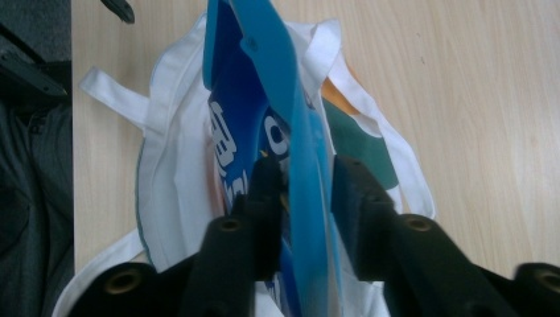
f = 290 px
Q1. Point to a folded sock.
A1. not found

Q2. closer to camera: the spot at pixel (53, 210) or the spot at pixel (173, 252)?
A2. spot at pixel (173, 252)

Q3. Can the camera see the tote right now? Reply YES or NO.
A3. YES

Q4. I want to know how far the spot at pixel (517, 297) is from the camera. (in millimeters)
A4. 63

